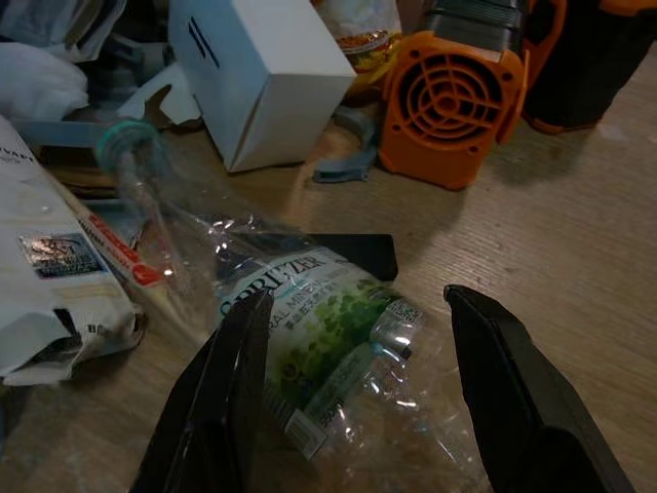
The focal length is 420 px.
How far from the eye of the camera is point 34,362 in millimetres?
119

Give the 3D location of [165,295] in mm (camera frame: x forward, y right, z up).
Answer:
(157, -61, -21)

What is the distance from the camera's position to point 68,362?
12.4cm

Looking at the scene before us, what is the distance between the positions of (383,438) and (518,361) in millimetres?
63

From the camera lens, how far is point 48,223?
15.1 cm

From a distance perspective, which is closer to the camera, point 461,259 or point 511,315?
point 511,315

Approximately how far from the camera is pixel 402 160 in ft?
0.692

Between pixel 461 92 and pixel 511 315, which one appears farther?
pixel 461 92

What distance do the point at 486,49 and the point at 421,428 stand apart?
0.476ft

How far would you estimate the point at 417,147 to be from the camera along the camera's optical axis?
20.4cm

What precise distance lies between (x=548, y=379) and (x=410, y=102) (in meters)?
0.146

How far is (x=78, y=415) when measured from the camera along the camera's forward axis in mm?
138

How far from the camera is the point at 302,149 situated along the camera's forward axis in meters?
0.207

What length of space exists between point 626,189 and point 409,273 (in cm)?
14.1

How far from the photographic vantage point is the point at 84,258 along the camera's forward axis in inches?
5.86

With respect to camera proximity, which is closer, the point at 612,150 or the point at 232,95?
the point at 232,95

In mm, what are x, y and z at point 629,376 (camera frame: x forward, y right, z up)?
(162, 117, -53)

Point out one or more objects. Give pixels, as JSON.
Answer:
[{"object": "crushed clear plastic bottle", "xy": [309, 329]}]
